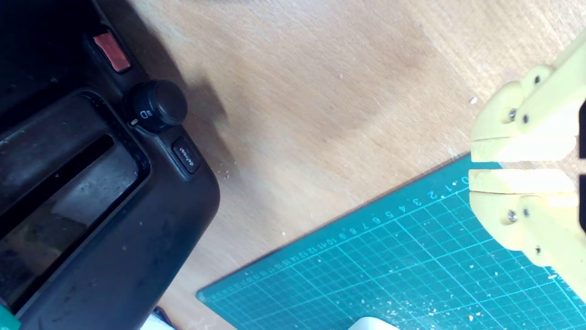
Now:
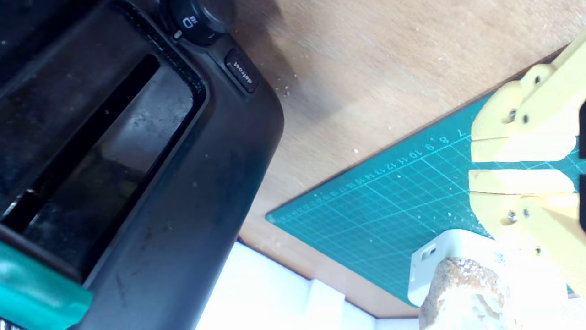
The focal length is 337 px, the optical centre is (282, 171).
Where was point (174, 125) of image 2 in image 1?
[116, 194]
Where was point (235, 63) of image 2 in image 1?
[181, 148]
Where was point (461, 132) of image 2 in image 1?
[366, 225]
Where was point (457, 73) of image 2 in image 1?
[358, 177]
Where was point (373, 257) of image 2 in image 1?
out of view
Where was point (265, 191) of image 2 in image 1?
[199, 267]
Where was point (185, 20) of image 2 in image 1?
[142, 112]
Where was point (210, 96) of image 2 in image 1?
[154, 173]
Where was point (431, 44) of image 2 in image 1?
[339, 153]
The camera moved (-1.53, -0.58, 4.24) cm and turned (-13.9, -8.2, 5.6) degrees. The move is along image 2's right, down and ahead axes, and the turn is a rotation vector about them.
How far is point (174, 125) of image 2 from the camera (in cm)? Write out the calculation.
Match in image 1: (116, 194)
Lens distortion: small
With the camera's turn undone = (116, 194) rotated by (13.9, 8.2, -5.6) degrees = (170, 126)
Shift in x = 170 − 174 = -4 px, too small to triangulate
Estimated depth ≈ 18.7 cm
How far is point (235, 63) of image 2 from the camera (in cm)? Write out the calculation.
Match in image 1: (181, 148)
Lens distortion: small
With the camera's turn undone = (181, 148) rotated by (13.9, 8.2, -5.6) degrees = (223, 73)
Shift in x = 223 − 235 = -12 px
Pixels from centre = 223 − 282 = -59 px
Depth = (focal length × move right − pixels from centre × move ahead) ÷ shift = (337 × (-1.53) − (-59) × 4.24) ÷ (-12) = (-515.61 − (-250.16)) ÷ (-12) = -265.45 ÷ (-12) = 22.1 cm
